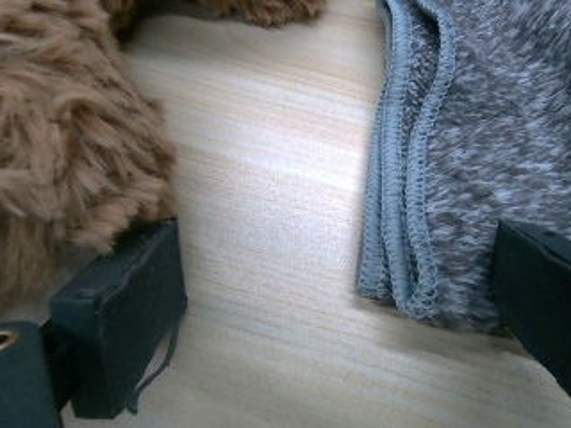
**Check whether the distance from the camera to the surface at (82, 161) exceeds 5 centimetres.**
Yes

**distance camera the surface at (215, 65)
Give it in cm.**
14.7 centimetres or so.

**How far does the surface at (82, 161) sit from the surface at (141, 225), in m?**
My estimate is 0.020 metres.

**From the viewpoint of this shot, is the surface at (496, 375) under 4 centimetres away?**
No

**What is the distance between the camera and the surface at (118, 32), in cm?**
Looks like 15.6 centimetres.

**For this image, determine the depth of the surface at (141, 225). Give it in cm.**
8.2 centimetres from the camera.

